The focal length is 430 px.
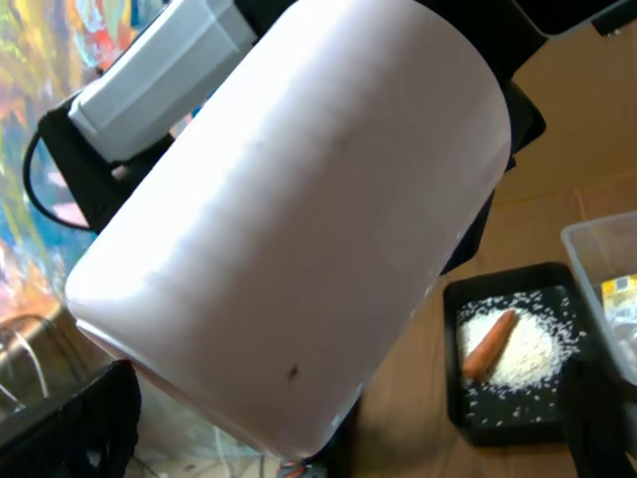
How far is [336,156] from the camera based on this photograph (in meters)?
0.077

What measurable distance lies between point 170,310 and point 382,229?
3.9 centimetres

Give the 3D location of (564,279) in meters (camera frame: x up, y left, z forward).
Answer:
(-0.061, -0.369, 0.625)

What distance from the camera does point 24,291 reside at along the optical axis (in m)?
1.506

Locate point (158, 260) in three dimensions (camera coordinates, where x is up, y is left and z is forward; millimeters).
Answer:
(-4, 27, 76)

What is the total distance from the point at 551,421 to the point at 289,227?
486 millimetres

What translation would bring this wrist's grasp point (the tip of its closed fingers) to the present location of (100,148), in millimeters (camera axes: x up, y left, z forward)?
(102, 165, 229)

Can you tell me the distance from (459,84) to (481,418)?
1.703 feet

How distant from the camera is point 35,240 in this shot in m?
1.368

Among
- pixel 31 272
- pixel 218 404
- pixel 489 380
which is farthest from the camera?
pixel 31 272

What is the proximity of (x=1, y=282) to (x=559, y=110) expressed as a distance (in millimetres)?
1730

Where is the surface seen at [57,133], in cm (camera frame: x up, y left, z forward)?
(7.5, 18.5, 31.3)

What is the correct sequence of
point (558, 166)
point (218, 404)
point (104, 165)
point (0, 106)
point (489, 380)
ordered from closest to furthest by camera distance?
point (218, 404) → point (104, 165) → point (489, 380) → point (558, 166) → point (0, 106)

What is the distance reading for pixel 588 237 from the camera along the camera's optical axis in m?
0.578

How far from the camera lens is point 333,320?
3.04 inches

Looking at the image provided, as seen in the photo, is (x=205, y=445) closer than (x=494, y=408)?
No

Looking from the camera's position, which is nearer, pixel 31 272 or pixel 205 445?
pixel 31 272

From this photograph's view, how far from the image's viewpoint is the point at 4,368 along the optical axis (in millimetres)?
1293

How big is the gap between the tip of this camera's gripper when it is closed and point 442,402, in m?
0.517

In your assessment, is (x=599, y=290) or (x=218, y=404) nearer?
(x=218, y=404)

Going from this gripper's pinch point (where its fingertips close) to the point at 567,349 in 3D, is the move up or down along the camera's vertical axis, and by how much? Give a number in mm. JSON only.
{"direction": "down", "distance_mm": 108}

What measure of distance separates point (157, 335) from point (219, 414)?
17 mm

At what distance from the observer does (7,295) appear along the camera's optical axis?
1.537 metres

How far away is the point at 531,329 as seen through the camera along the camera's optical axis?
0.586 metres

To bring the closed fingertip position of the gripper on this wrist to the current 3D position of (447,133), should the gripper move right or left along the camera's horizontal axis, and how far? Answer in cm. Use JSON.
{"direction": "right", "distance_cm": 2.1}

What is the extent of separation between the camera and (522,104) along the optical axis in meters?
0.154

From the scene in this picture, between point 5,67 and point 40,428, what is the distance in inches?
50.96
